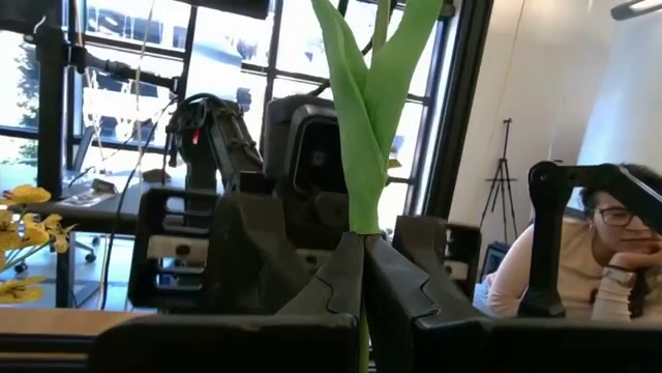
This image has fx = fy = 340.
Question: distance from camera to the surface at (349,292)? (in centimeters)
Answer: ~6.6 cm.

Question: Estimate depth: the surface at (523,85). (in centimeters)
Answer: ~295.8 cm.

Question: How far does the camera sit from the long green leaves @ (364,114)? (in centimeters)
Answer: ~10.9 cm.

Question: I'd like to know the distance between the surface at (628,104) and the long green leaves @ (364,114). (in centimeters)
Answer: ~334.2 cm.

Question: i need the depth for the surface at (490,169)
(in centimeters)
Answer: ~315.6 cm.

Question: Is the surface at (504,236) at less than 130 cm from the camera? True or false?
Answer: False.

